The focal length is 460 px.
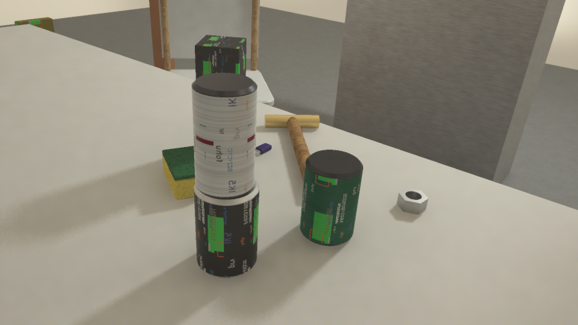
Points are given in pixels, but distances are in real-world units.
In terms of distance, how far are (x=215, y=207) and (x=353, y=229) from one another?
0.213 m

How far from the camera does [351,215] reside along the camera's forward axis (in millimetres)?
604

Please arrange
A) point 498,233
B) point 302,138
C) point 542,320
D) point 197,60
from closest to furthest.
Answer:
point 542,320 < point 498,233 < point 197,60 < point 302,138

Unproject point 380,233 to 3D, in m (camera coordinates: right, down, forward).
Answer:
(0.127, 0.099, 0.648)

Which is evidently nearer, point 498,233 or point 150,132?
point 498,233

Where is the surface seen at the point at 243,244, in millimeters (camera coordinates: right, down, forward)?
(-52, 94, 532)

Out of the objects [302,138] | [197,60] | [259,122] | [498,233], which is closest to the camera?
[498,233]

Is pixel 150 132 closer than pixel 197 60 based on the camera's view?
No

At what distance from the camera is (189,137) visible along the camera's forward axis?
34.78 inches

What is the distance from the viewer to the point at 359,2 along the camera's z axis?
210.2 cm

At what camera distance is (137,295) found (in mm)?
519

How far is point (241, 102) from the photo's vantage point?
1.481 feet

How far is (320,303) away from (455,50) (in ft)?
5.445

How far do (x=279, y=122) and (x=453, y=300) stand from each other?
50.7 centimetres

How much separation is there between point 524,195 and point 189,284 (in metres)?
0.559

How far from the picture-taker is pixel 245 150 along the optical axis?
1.575 ft

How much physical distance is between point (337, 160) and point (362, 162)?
0.819 feet

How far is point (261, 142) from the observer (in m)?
0.885

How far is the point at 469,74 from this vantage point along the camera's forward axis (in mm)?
1918

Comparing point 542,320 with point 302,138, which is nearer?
point 542,320

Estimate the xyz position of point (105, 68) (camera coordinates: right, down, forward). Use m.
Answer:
(-0.482, -0.246, 1.221)

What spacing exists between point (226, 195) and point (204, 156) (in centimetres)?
4.9

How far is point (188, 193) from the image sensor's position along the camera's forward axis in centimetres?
69.3
